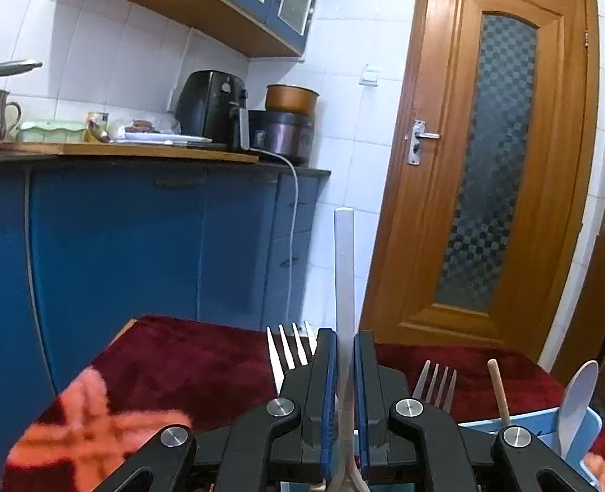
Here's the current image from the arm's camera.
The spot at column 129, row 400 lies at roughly 25.6 centimeters from the camera.
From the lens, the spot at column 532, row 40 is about 100.9 centimeters away.
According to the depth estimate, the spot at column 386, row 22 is 127.8 centimeters from the camera.
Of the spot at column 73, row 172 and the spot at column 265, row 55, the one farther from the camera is the spot at column 265, row 55.
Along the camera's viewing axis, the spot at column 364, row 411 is 7.6 centimeters out.
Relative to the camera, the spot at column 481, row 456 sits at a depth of 5.9 centimeters.
